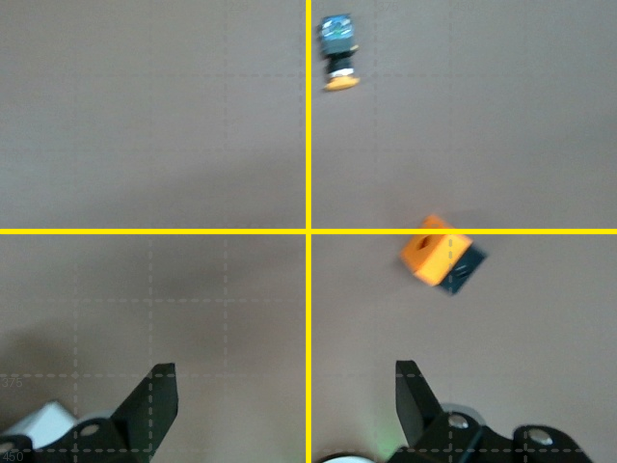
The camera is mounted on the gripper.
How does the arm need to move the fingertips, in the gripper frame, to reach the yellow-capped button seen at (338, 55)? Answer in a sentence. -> The move is 4.7 cm right, 23.6 cm up and 30.3 cm forward.
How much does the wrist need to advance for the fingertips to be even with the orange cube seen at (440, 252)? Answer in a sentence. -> It's 30.9 cm.
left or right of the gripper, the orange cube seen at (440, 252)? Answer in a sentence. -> For the orange cube seen at (440, 252), it's right.
